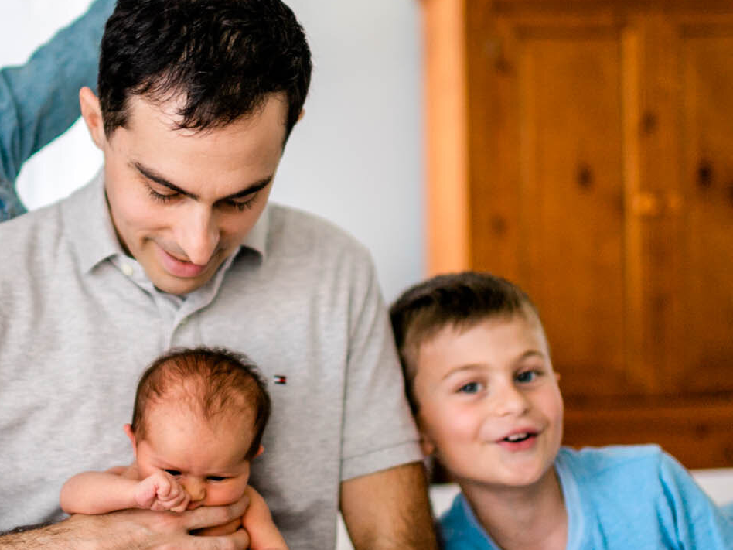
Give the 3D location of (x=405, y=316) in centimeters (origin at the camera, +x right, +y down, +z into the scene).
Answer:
(5, 6, 158)

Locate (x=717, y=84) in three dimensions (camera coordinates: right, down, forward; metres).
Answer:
(1.21, -0.66, 3.95)

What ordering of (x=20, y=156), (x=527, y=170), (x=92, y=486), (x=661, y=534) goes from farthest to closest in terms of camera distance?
(x=527, y=170) → (x=20, y=156) → (x=661, y=534) → (x=92, y=486)

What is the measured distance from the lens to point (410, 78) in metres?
4.38

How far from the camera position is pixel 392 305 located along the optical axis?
165cm

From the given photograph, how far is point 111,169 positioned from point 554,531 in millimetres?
769

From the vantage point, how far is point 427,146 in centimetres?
434

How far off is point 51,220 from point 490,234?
2626mm

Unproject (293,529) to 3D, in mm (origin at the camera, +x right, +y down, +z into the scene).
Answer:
(-93, 321, 1365)

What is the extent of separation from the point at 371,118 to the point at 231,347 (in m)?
3.09

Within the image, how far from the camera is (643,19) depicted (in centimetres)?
386

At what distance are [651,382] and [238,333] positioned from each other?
2840 millimetres

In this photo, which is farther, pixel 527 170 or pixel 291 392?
pixel 527 170

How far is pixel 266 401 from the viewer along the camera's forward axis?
50.0 inches

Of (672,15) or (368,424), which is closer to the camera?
(368,424)

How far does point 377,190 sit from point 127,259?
3.09 m

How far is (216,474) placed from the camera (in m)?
1.23

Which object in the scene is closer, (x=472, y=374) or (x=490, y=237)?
(x=472, y=374)

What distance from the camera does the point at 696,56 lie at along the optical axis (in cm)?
393

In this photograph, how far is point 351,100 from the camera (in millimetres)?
4337

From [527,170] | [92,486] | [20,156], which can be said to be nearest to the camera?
[92,486]

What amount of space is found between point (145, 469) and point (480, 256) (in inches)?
107

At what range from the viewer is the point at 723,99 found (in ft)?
13.0
